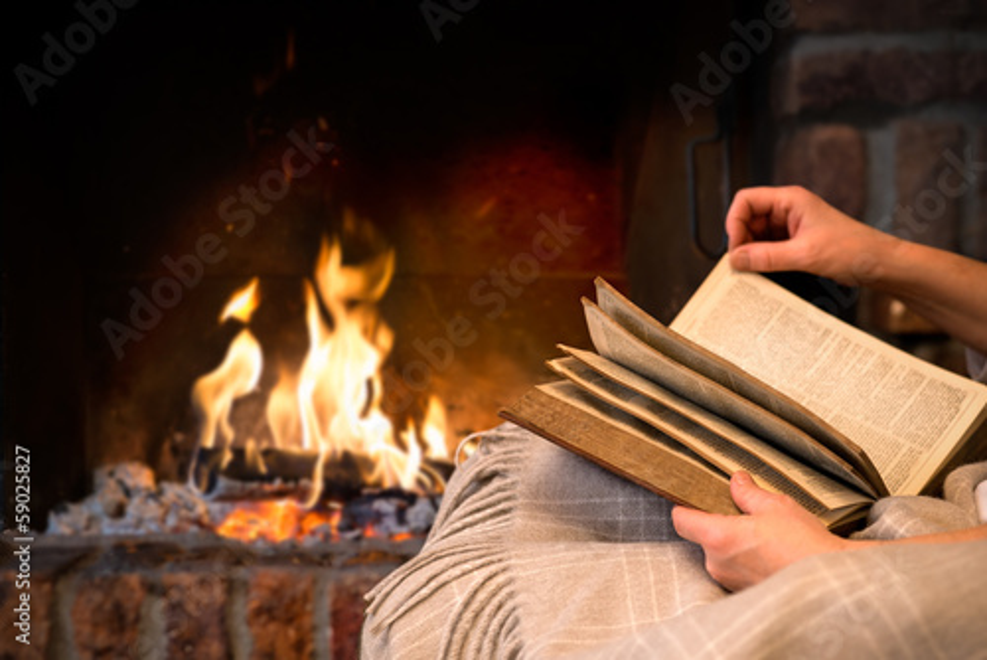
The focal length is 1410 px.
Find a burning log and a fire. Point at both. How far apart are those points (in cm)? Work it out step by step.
Burning log: pixel (291, 473), depth ≈ 162.9 cm
Fire: pixel (326, 388), depth ≈ 168.5 cm
Difference across the image ≈ 10.2 cm
Depth difference = 168.5 - 162.9 = 5.6 cm
Total distance = sqrt(difference across the image^2 + depth difference^2) = sqrt(10.2^2 + 5.6^2) = 11.6 cm
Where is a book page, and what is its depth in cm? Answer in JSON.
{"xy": [703, 433], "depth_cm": 100.2}
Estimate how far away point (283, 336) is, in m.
1.688
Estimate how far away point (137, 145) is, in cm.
165.8
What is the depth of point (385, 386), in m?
1.686
